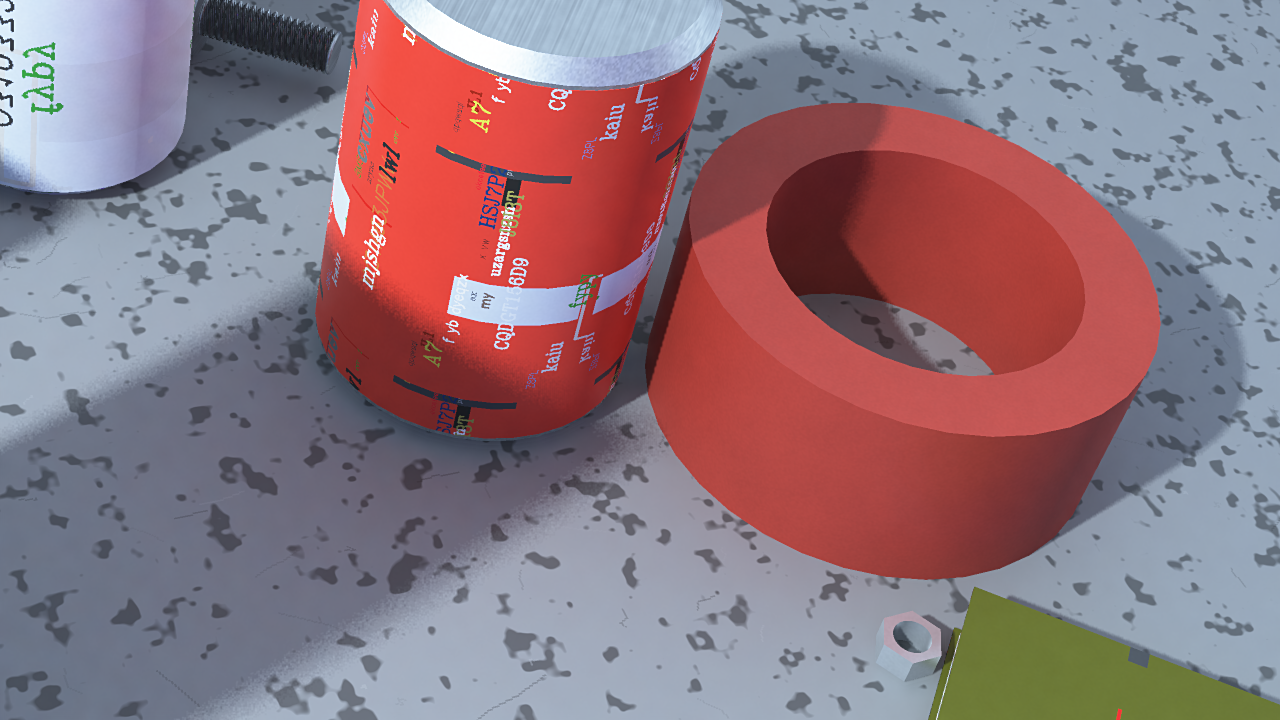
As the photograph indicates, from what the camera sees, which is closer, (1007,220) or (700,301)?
(700,301)

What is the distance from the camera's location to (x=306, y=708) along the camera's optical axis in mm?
439

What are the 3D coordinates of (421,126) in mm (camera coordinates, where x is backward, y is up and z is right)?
(-441, 47, -44)

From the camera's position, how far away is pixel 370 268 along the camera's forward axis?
1.554 ft

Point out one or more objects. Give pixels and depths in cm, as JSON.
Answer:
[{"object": "nut", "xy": [912, 634], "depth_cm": 48.3}]

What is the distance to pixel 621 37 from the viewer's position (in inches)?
17.10

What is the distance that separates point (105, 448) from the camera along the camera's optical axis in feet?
1.563

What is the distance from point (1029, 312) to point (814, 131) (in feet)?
0.226

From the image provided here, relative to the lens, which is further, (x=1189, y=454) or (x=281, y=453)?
(x=1189, y=454)

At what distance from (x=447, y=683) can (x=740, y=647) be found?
6.6 centimetres

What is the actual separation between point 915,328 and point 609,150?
14.5cm

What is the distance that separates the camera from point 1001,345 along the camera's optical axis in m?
0.549

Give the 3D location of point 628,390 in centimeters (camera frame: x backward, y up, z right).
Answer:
(-52.3, -0.7, -0.3)

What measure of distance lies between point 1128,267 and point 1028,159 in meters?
0.040

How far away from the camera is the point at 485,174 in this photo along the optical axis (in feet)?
1.450

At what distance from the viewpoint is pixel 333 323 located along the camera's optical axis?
49.6cm

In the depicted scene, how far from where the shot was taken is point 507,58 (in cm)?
42.5

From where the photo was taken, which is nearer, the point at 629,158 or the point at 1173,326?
the point at 629,158
